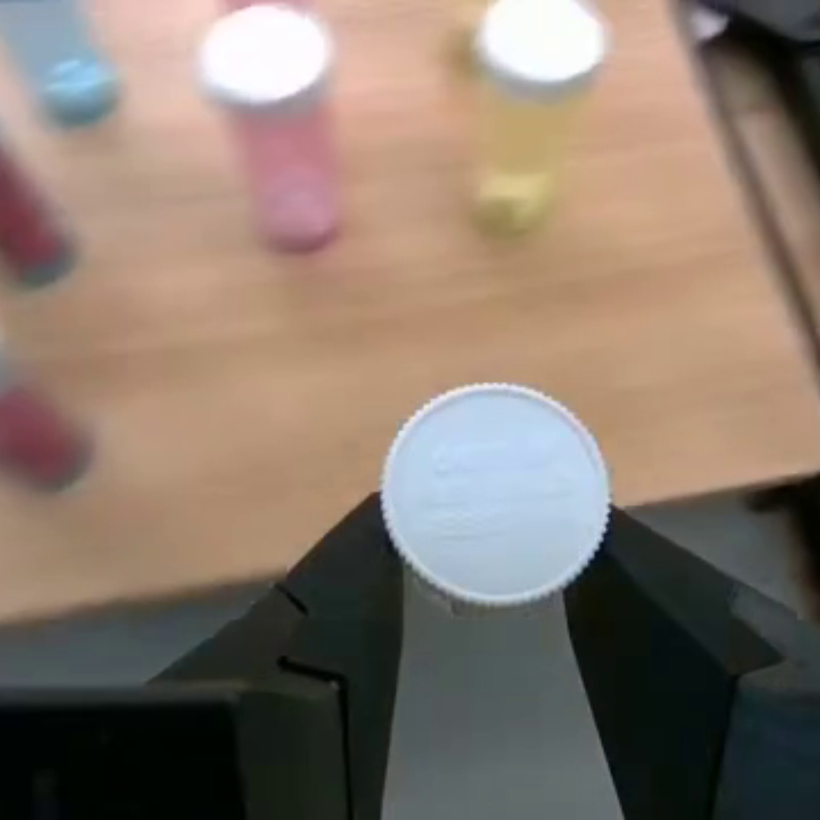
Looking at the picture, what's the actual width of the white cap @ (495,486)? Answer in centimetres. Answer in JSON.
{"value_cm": 2.6}
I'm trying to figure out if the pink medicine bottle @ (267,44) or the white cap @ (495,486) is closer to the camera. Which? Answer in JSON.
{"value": "white cap"}
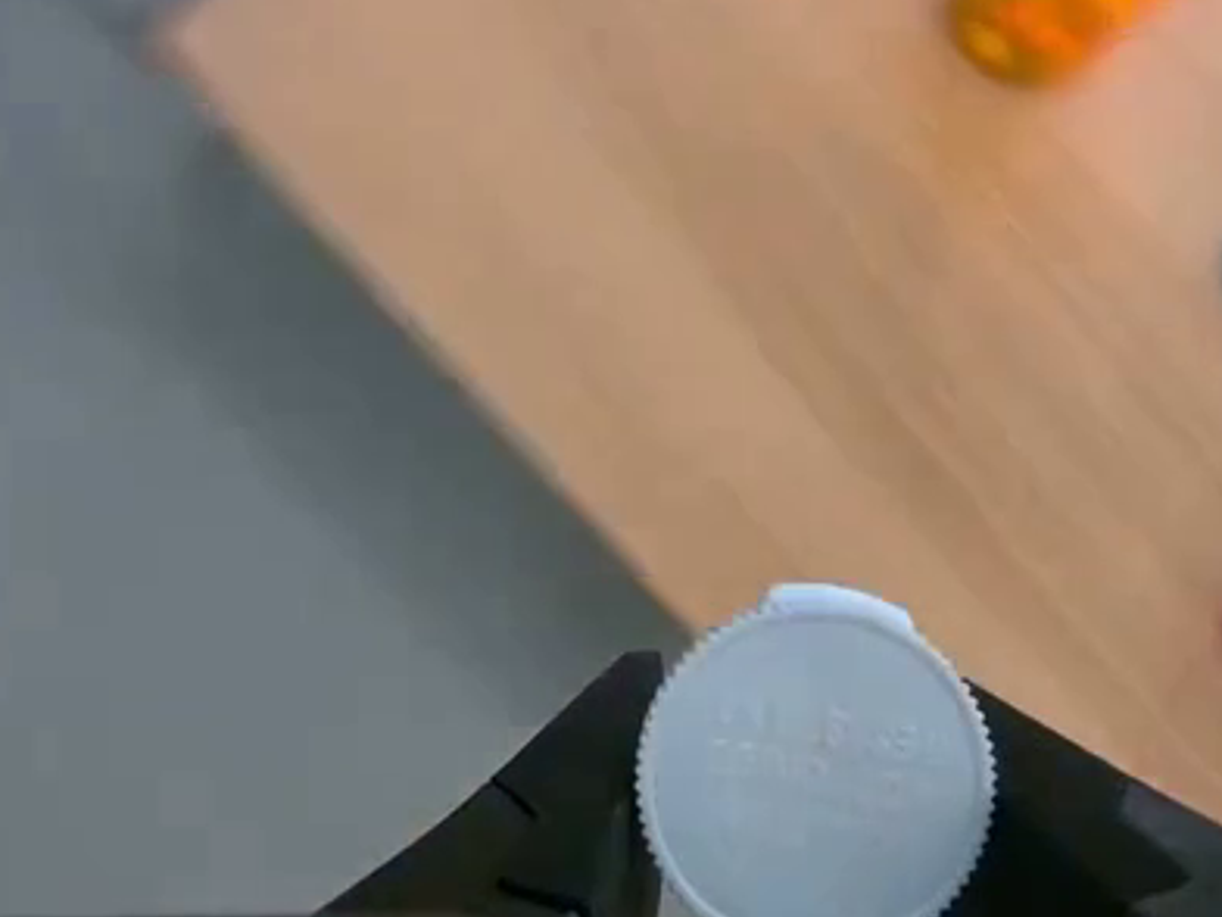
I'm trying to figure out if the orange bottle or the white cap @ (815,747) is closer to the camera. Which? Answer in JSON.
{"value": "white cap"}
